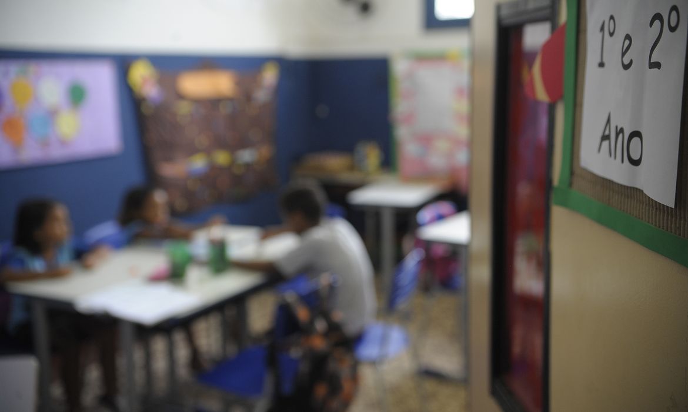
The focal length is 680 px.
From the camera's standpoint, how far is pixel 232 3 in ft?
17.1

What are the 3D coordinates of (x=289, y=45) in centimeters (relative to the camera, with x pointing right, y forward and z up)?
(-48, 596, 141)

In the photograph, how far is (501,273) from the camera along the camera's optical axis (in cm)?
180

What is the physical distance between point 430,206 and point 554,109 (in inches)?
158

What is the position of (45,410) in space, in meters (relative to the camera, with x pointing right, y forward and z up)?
(-1.38, 3.13, -0.95)

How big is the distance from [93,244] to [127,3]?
1692mm

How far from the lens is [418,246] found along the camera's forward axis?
405 cm

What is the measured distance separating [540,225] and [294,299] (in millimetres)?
1237

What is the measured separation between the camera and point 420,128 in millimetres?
5602

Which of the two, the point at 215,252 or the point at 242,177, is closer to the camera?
the point at 215,252

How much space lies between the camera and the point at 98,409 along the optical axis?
135 inches

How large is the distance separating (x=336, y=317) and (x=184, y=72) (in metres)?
2.68

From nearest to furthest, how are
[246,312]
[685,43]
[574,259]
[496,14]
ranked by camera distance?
[685,43] < [574,259] < [496,14] < [246,312]

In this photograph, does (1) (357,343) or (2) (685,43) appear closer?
(2) (685,43)

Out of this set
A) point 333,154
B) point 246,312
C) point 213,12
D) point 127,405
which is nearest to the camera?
point 127,405

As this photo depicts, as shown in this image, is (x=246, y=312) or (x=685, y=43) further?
(x=246, y=312)

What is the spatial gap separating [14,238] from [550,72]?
2.82m

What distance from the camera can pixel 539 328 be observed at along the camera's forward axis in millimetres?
1643

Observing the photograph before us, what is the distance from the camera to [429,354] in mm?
4094

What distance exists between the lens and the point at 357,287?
2.98m

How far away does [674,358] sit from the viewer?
0.84m

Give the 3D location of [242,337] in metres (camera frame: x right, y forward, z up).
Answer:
(-0.52, 3.46, -0.67)

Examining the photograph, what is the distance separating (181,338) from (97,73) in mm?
1743
